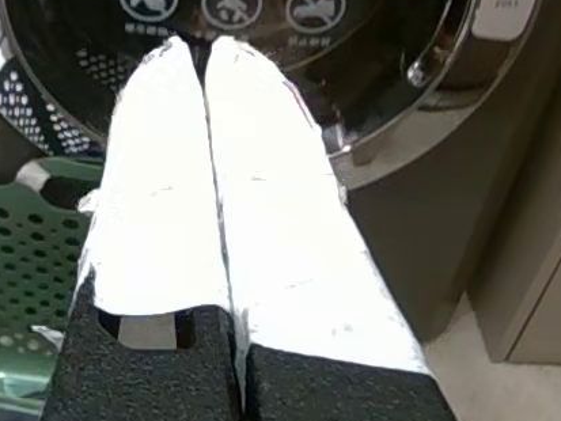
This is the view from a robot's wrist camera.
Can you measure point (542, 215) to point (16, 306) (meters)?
0.619 meters
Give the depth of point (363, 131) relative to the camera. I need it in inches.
34.7 inches
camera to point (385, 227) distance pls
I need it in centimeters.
102.2 centimeters
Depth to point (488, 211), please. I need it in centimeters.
104.9 centimeters
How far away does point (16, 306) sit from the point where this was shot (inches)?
41.2 inches
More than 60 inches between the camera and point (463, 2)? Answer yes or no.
no
